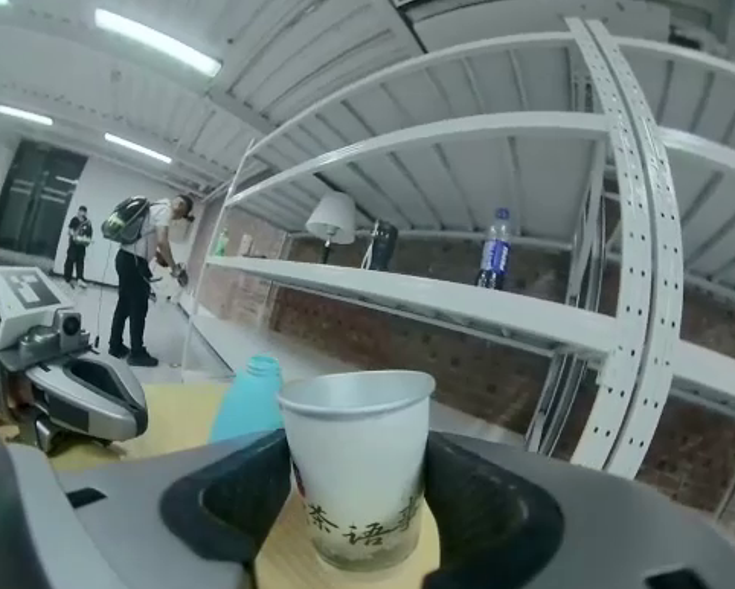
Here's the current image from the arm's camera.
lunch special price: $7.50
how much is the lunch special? the lunch special is $7.50.
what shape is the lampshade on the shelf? a cone with the top cut off
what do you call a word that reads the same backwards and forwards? it's called a palindrome.
Give the depth of the cup at (357, 461) relative to the camera. About 6.4 cm
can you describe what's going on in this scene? a gripper is holding a paper item with printed chinese characters above a yellowish surface. white metal shelving stands to the right with a few things on it, including a bottle with a blue cap. on the left there's another device, and two people are standing further back in the room.
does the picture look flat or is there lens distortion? strong wide-angle distortion
